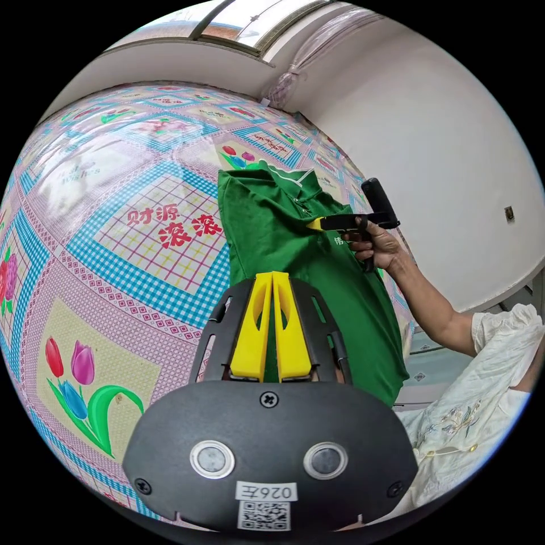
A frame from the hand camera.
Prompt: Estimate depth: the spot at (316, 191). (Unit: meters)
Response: 0.495 m

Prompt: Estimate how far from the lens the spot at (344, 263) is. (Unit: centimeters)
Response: 44.3 cm

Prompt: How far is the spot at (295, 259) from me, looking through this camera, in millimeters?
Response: 322 mm

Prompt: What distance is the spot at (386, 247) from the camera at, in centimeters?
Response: 27.1 cm

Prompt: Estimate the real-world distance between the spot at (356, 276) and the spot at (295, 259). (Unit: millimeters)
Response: 254 mm

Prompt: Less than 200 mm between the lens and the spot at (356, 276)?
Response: no

